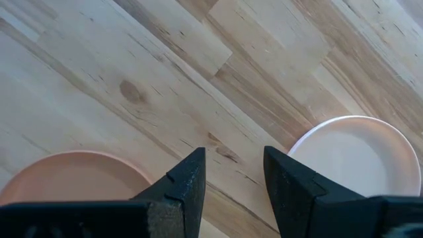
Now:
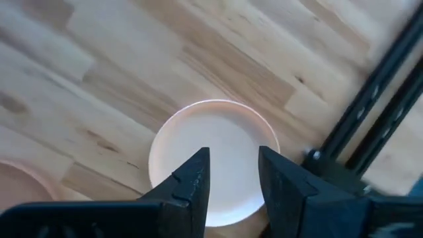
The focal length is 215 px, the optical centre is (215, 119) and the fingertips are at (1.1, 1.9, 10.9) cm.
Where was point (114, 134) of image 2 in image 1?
[237, 142]
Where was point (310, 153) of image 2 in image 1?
out of view
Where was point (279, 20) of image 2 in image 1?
out of view
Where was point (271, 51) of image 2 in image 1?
[419, 68]
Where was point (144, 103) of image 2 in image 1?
[276, 110]
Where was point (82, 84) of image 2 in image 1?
[214, 79]
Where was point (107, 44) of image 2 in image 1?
[249, 38]
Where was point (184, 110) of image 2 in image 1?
[322, 126]
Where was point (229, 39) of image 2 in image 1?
[377, 50]
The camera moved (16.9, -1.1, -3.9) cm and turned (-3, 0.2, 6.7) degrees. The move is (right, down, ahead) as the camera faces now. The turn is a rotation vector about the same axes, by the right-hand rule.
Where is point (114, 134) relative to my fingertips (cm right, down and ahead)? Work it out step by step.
Same point in image 1: (237, 142)
Lens distortion: small
Corrected for the turn = (237, 142) rotated by (3, -0.2, -6.7) degrees = (238, 128)
Shift in x = 238 - 114 = 124 px
Pixels from centre = 238 - 215 = 23 px
Depth = (focal length · move right - pixels from centre · move ahead) / shift = (215 · 16.9 - 23 · (-3.9)) / 124 = (3633.5 - (-89.7)) / 124 = 3723.2 / 124 = 30.0 cm
Right of the camera = (x - centre x) · depth / focal length = (114 - 215) · 30.0 / 215 = -14.1 cm
Down from the camera = (y - centre y) · depth / focal length = (134 - 119) · 30.0 / 215 = 2.1 cm
Offset = (right, down, depth) - fingertips = (-14.1, 2.1, 30.0) - (1.1, 1.9, 10.9) = (-15.2, 0.2, 19.1) cm
If I closed now, would that point be between the fingertips? no
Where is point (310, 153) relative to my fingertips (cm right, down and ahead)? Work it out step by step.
Same point in image 1: out of view, so can't triangulate
Depth ≈ 31.4 cm
Right of the camera = (x - centre x) · depth / focal length = (310 - 215) · 31.4 / 215 = 13.9 cm
Down from the camera = (y - centre y) · depth / focal length = (153 - 119) · 31.4 / 215 = 5.0 cm
Offset = (right, down, depth) - fingertips = (13.9, 5.0, 31.4) - (1.1, 1.9, 10.9) = (12.8, 3.1, 20.5) cm
If I closed now, would that point be between the fingertips? no
